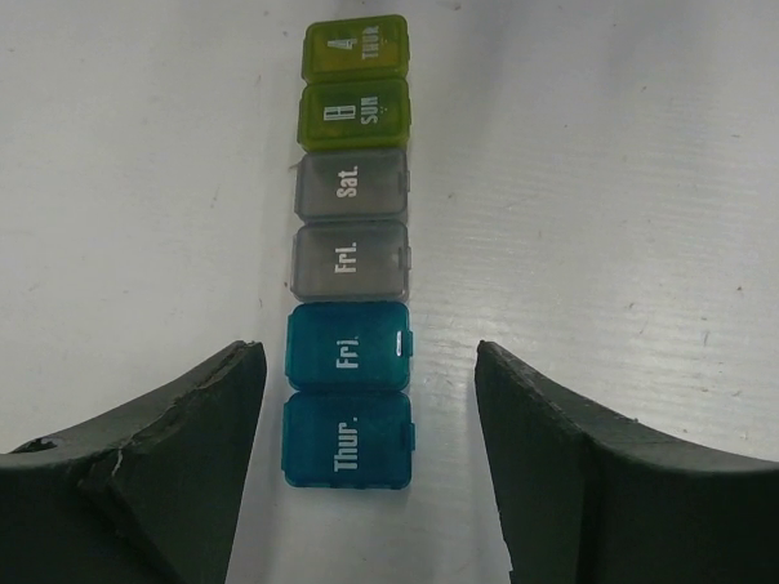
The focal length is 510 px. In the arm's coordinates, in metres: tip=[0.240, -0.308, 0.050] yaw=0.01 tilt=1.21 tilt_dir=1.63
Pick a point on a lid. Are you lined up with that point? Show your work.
Lid: pixel (345, 440)
Where the gripper would land if lowered vertically: (371, 361)
Gap right in the image: about -0.008 m
Gap up in the image: about -0.024 m
Image right, in the arm's axes = (cos(yaw), sin(yaw)) = (cos(0.01), sin(0.01)) = (1.000, 0.010)
Image up, in the arm's axes = (-sin(yaw), cos(yaw)) = (-0.010, 1.000)
Move = gap right * image right + gap up * image up = -0.008 * (1.000, 0.010) + (-0.024) * (-0.010, 1.000) = (-0.008, -0.024) m
New position = tip + move = (0.240, -0.308) + (-0.008, -0.024) = (0.232, -0.332) m
Distance to move = sqrt((-0.008)^2 + (-0.024)^2) = 0.025 m
Lined up (within 0.02 m)? 0.025 >= 0.02, so no
